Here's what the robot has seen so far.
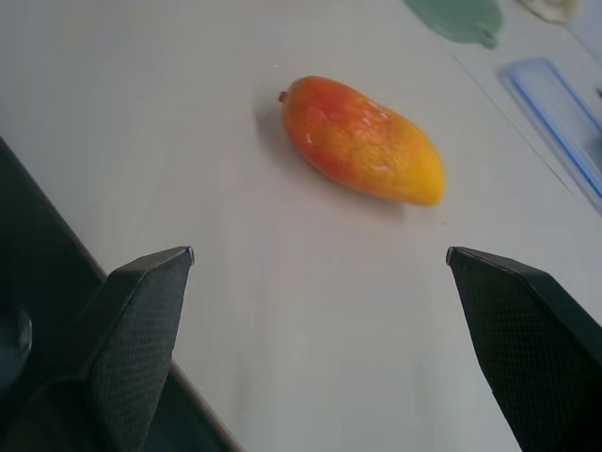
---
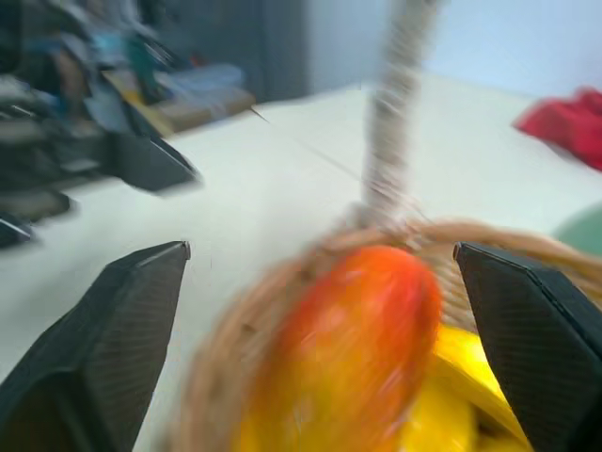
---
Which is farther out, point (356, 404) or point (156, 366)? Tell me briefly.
I think point (356, 404).
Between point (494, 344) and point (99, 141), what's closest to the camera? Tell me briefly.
Should be point (494, 344).
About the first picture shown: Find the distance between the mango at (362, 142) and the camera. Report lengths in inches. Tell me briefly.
That's 8.7 in.
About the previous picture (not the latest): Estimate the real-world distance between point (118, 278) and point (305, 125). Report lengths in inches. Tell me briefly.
Roughly 6.7 in in a straight line.
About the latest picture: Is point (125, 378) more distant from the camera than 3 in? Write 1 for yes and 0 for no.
0
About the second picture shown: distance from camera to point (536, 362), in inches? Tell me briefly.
About 2.7 in from the camera.
